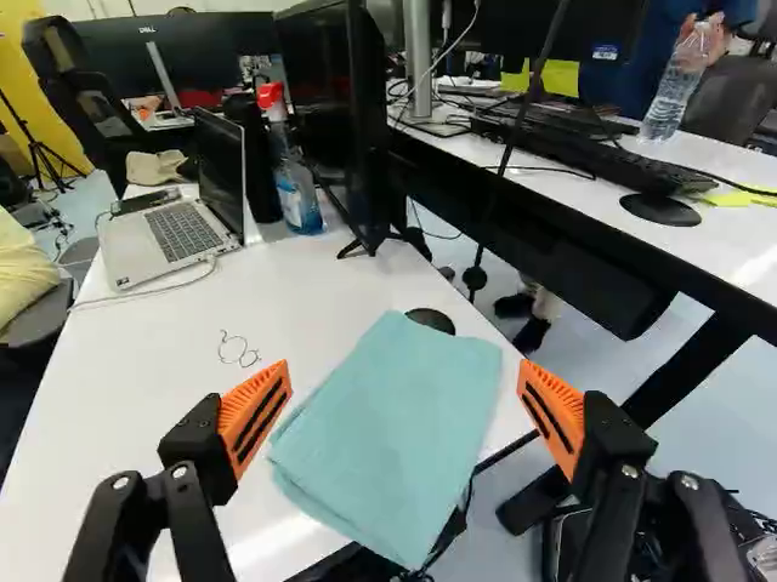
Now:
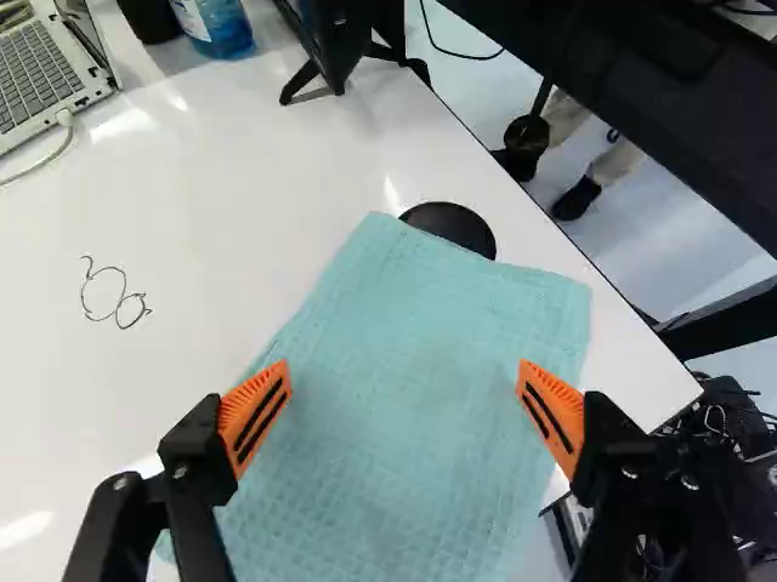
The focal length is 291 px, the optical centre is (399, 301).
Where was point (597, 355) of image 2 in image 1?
[511, 387]
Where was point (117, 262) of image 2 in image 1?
[242, 334]
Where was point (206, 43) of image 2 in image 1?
[296, 226]
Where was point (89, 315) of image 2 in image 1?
[222, 360]
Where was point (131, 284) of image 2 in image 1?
[250, 345]
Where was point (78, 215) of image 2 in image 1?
[218, 308]
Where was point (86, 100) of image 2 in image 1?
[224, 249]
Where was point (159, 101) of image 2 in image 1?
[267, 253]
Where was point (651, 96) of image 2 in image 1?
[534, 259]
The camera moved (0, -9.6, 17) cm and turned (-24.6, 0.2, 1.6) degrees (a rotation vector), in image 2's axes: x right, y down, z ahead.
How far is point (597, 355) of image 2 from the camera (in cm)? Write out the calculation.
Same point in image 1: (511, 387)
Lens distortion: small
Without the rotation = (511, 387) rotated by (24.6, -0.2, -1.6) degrees = (507, 256)
Disparity in y = 256 - 355 = -99 px
Pixels from centre = 256 - 301 = -45 px
Depth = (focal length · move down - pixels from centre · move ahead) / disparity = (291 · (-9.6) - (-45) · 17) / (-99) = (-2793.6 - (-765)) / (-99) = -2028.6 / (-99) = 20.5 cm
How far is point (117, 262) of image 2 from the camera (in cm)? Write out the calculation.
Same point in image 1: (242, 334)
Lens distortion: small
Without the rotation = (242, 334) rotated by (24.6, -0.2, -1.6) degrees = (233, 210)
Disparity in x = 233 - 117 = 116 px
Pixels from centre = 233 - 399 = -166 px
Depth = (focal length · move right - pixels from centre · move ahead) / disparity = (291 · 0 - (-166) · 17) / 116 = (0 - (-2822)) / 116 = 2822 / 116 = 24.3 cm
